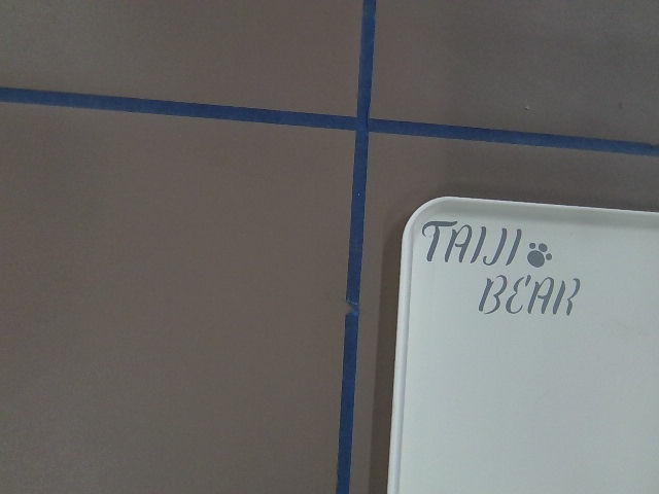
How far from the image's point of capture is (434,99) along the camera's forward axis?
36.0 cm

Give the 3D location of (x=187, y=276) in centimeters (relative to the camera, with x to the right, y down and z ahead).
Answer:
(-10.1, 1.9, 34.1)

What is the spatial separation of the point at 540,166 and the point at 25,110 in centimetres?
37.5

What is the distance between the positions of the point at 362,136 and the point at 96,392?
264 millimetres

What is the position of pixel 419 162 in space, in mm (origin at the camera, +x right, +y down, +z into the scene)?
(67, -66, 359)

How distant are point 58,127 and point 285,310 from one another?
0.203 m

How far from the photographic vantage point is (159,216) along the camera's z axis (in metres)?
0.339

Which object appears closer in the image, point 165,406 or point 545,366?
point 165,406

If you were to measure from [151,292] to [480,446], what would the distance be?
269 millimetres

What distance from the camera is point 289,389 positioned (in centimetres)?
35.0

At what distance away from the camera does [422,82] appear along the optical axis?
35.9cm

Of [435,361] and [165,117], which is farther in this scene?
[435,361]

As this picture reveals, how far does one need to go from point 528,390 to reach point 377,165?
8.21 inches

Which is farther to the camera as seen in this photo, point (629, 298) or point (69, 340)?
point (629, 298)

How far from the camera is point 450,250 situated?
1.182 ft

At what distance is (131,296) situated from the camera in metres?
0.337

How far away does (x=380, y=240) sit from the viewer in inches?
14.03

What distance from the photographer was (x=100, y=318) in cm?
33.5

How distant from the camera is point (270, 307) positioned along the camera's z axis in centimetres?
34.8

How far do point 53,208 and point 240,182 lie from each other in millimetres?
129

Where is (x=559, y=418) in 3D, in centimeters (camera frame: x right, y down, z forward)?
(17.9, 13.1, 37.2)
